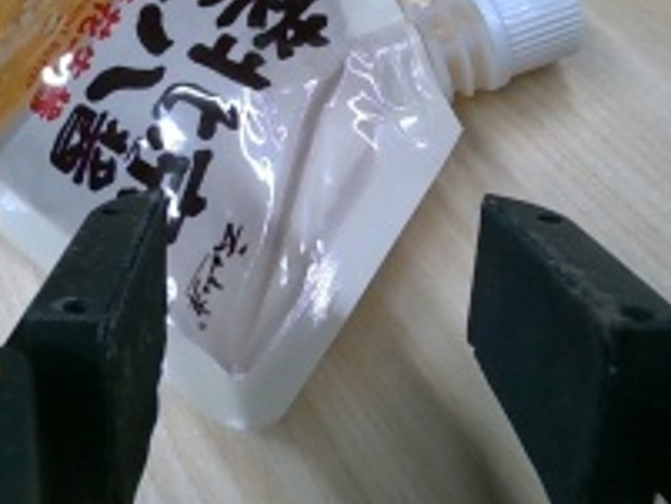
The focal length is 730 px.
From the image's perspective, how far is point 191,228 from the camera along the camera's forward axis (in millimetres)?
127

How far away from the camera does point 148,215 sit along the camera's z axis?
89mm

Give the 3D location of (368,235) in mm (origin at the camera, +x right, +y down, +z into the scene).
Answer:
(6, -3, 129)

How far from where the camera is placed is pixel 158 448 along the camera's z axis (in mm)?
131

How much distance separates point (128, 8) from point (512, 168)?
8.1cm

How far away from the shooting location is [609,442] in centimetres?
7.5

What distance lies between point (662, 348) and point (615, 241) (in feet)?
0.200

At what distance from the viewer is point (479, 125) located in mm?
140

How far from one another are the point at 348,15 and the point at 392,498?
86 mm

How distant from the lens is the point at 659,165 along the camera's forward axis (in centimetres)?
13.2

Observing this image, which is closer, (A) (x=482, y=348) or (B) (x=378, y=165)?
(A) (x=482, y=348)

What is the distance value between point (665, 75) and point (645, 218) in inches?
1.13

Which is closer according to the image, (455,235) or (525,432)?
(525,432)

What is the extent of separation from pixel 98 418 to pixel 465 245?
0.081 meters

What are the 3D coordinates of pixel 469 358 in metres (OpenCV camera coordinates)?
(0.022, 0.018, 0.127)

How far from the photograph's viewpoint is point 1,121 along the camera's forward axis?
14.3 cm

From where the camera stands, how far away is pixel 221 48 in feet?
0.433

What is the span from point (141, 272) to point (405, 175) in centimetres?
6.3

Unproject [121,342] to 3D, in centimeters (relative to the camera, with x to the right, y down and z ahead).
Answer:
(-2.1, 0.9, 7.1)

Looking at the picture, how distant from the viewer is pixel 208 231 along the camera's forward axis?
4.99 inches
